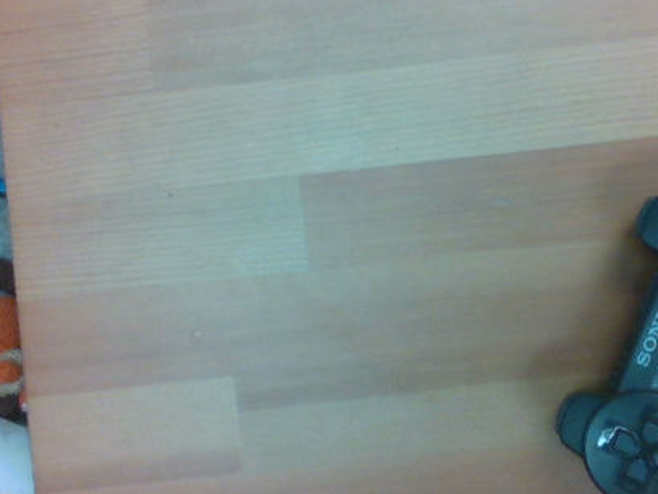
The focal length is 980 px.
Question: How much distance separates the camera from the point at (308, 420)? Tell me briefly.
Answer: It's about 0.444 m away.

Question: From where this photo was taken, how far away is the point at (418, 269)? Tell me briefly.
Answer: Roughly 0.438 m.

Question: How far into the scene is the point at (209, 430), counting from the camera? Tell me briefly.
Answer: The camera is 0.448 m from the point at (209, 430).

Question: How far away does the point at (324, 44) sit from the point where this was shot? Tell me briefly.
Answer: Estimated at 0.442 m.

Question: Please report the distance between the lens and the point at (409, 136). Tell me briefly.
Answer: It's 0.438 m away.

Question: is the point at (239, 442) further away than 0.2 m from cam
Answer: yes

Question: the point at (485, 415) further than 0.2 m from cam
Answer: yes

